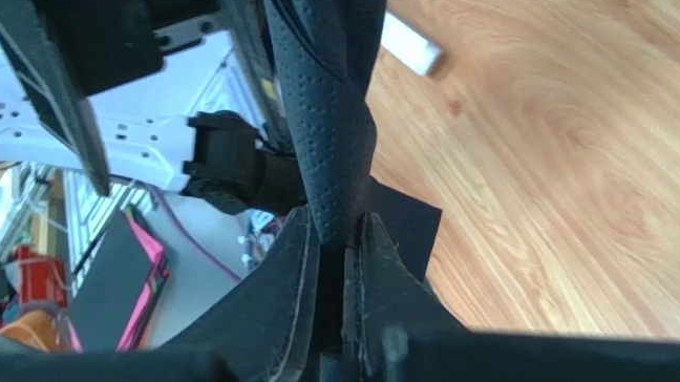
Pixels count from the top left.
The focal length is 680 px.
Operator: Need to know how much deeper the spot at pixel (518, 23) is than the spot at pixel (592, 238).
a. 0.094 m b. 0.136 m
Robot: a
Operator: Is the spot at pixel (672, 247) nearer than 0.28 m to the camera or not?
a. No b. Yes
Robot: a
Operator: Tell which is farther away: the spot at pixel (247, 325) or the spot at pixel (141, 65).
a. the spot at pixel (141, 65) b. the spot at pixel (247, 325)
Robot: a
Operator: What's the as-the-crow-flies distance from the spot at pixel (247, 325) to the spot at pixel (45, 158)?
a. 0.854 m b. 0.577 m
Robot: b
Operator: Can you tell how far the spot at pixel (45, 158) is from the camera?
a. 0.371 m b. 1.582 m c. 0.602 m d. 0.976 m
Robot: c
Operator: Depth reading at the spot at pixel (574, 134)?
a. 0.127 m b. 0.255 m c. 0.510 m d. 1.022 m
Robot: c
